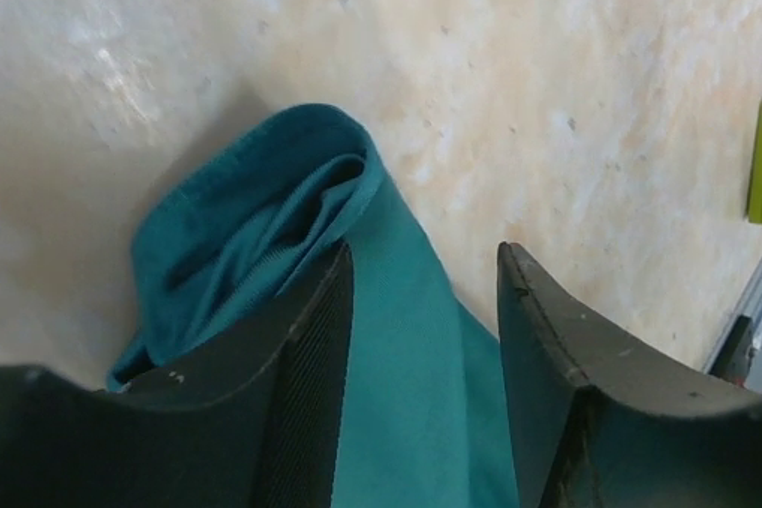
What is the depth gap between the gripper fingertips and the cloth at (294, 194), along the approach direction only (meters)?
0.014
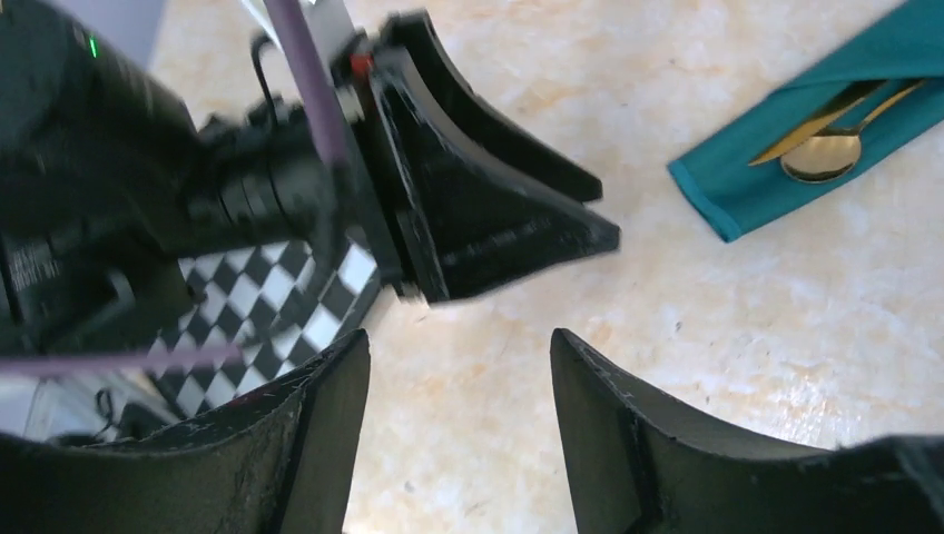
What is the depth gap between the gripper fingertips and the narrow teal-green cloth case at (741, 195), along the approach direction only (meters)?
0.176
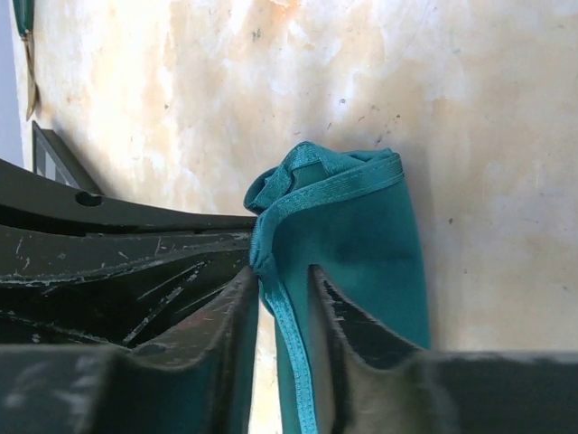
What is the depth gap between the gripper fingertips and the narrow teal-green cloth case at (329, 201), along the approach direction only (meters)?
0.013
